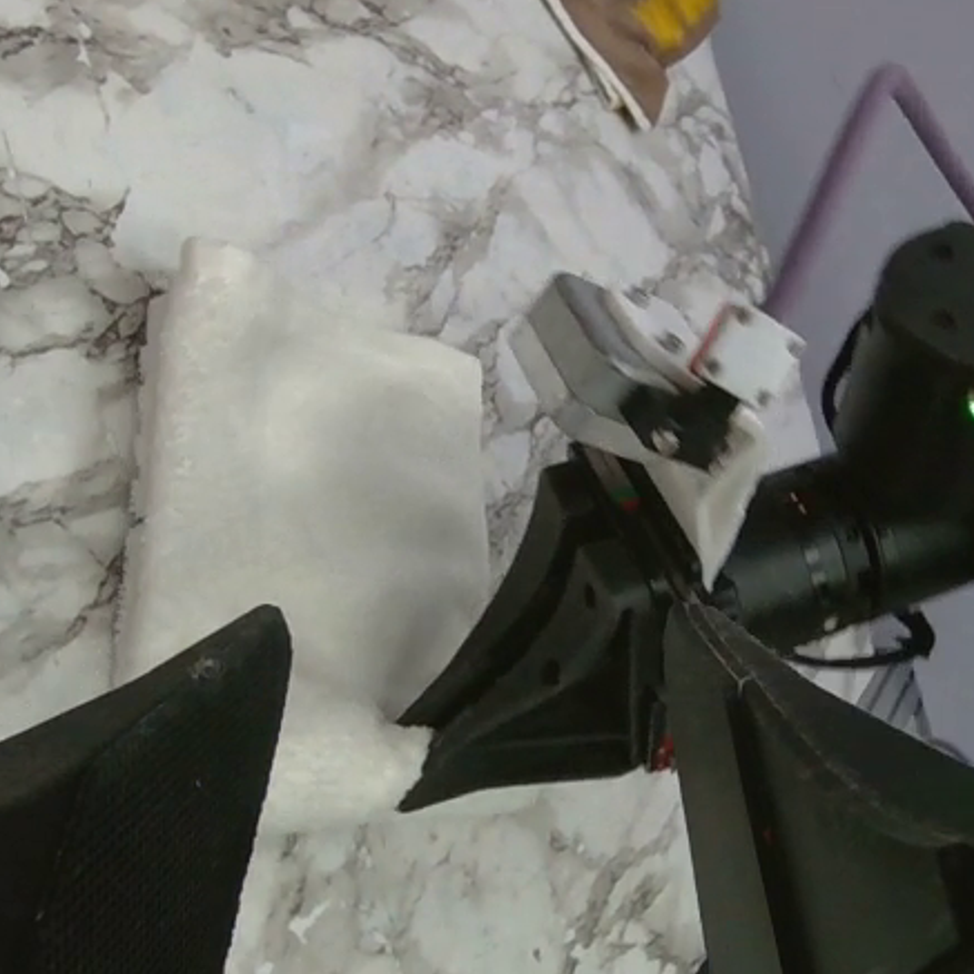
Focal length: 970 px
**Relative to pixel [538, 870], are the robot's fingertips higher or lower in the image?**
Higher.

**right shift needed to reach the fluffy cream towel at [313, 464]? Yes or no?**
No.

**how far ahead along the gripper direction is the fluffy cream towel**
~0.142 meters.

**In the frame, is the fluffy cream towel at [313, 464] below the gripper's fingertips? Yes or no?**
No.

